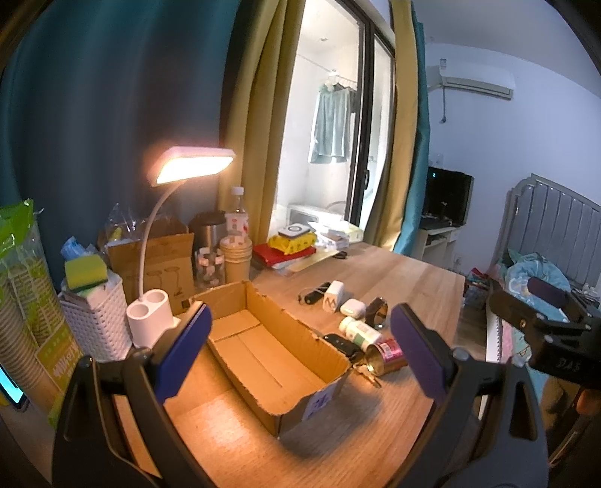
> Depth difference? the spot at 427,99 vs. the spot at 248,384.
The spot at 427,99 sits 80.8 cm further back.
> For this image, determine the depth of the spot at 340,48.
About 165.0 cm from the camera.
> Depth to the spot at 484,178, please.
161.1 cm from the camera.
> Depth reading at the spot at 465,291?
Its depth is about 174.0 cm.
> At what distance from the camera does the spot at 129,271 appear?
About 30.9 cm.
